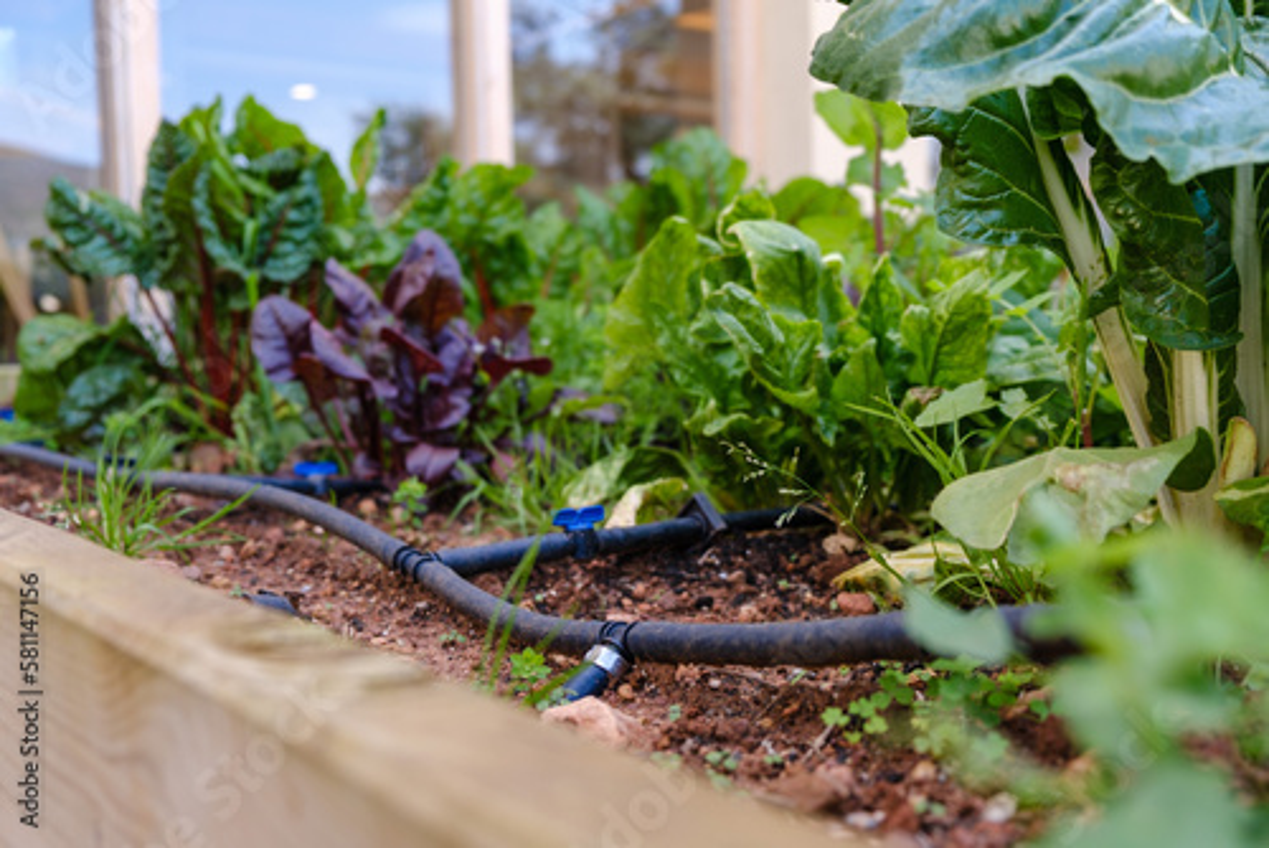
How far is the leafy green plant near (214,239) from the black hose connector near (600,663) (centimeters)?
67.9

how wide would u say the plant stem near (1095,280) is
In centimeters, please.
2.1

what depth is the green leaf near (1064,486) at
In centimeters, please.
71.3

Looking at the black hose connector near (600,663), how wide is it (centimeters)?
1.9

